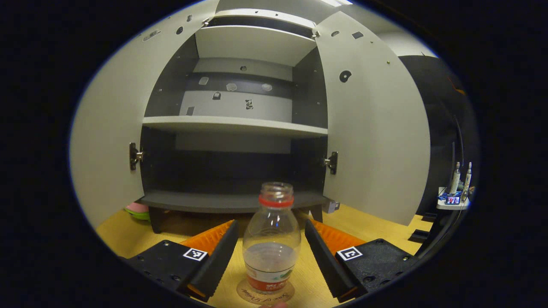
Say the depth of the spot at pixel 233,135. Measure in centimeters. A rough figure will do.
Answer:
51 cm
Do you have the pale wood-grain worktop in sight? Write 1 for yes and 0 for no.
Answer:
1
